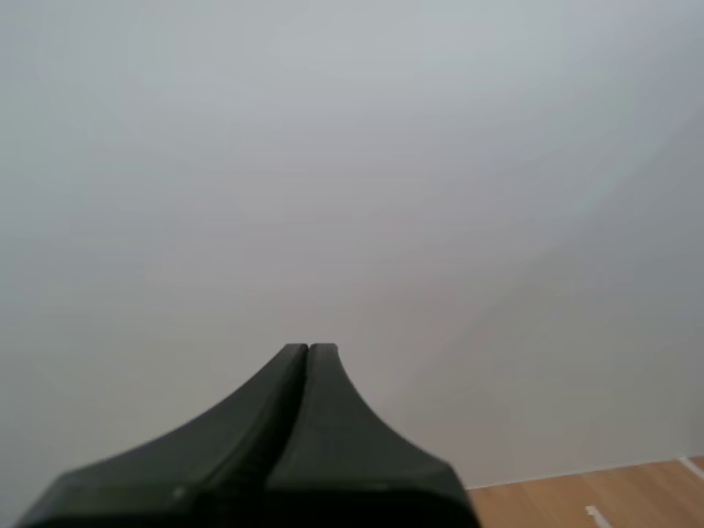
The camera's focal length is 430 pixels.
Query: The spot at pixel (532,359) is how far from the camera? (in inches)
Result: Estimated at 21.6 in.
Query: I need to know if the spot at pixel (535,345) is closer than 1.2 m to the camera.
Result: yes
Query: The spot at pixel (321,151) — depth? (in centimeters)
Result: Depth: 48.2 cm.
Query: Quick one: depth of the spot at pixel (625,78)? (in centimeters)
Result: It's roughly 49.3 cm from the lens.
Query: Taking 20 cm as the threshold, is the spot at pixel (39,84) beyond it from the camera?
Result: yes
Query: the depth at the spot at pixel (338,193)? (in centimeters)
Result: Around 49.3 cm.
